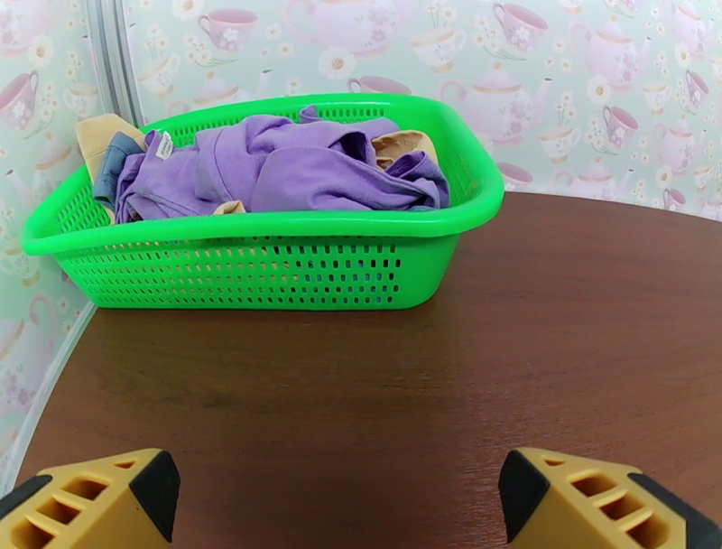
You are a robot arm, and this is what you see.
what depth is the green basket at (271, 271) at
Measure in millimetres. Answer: 228 millimetres.
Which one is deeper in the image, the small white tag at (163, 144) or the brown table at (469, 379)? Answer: The small white tag.
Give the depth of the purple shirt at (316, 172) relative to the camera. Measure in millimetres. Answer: 227 millimetres.
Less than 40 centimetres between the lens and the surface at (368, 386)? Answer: Yes.
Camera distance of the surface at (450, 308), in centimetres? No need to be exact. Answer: 27 centimetres.
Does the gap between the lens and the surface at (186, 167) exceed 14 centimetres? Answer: Yes.
